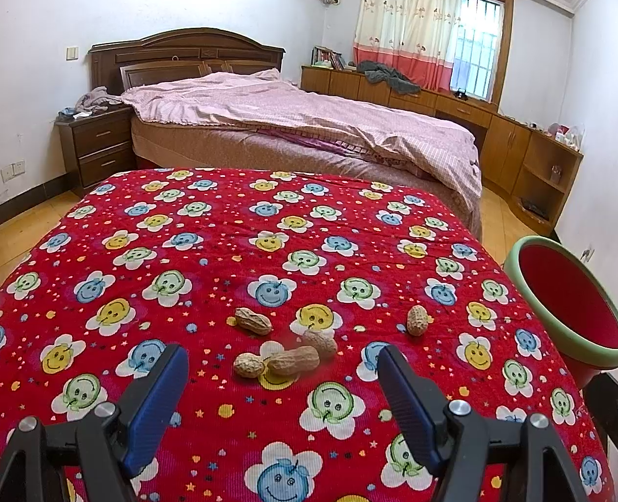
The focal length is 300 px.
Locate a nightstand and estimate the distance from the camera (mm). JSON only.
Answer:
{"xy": [99, 148], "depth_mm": 1380}

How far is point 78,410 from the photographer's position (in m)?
0.12

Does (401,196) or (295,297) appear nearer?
(295,297)

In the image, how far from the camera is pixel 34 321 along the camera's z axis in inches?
6.45

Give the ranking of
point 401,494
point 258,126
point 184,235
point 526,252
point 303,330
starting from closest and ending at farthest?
point 401,494, point 303,330, point 184,235, point 526,252, point 258,126

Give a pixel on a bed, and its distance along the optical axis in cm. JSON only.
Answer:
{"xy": [299, 125], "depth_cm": 108.4}

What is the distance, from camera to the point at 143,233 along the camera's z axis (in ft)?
0.94

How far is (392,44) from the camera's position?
288.3cm

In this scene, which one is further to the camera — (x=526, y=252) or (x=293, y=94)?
(x=293, y=94)

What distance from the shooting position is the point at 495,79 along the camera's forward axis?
254.2 centimetres

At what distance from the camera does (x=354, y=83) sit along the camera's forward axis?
3.08m

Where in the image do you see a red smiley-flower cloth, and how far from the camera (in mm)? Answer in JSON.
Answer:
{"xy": [191, 258], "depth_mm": 259}

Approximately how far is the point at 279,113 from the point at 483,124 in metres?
2.45

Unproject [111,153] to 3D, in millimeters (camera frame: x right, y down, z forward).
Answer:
(-1180, -614, 1468)

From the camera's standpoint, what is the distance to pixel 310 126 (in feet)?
3.50

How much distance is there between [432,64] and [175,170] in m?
3.48

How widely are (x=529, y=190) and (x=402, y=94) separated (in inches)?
64.79

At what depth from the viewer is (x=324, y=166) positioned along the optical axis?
1037 mm

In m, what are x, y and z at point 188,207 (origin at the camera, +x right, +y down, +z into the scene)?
(-0.147, -0.055, 0.348)

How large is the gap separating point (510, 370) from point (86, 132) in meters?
1.94
